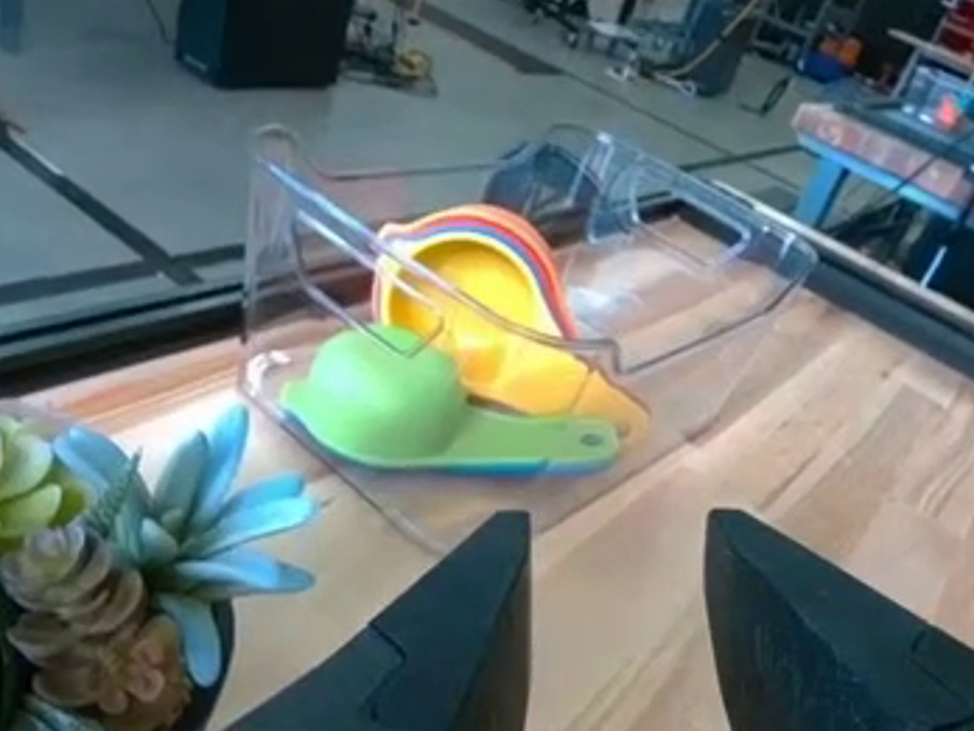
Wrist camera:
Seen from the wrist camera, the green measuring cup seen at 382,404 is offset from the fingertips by 7.5 centimeters left.
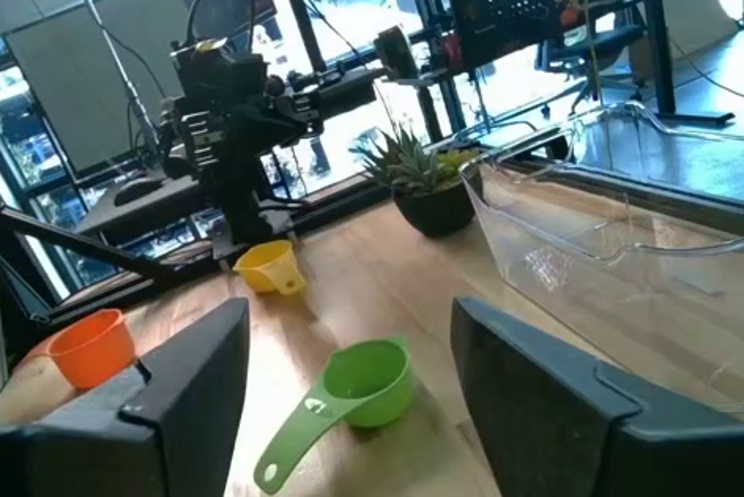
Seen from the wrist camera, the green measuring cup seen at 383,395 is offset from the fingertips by 3.8 centimeters right.
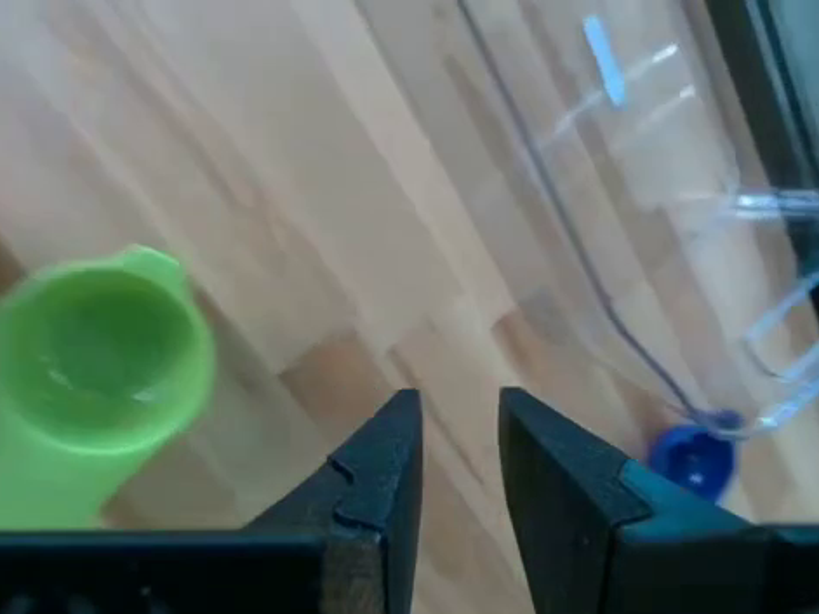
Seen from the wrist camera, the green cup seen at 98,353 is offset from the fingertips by 12.7 centimeters left.
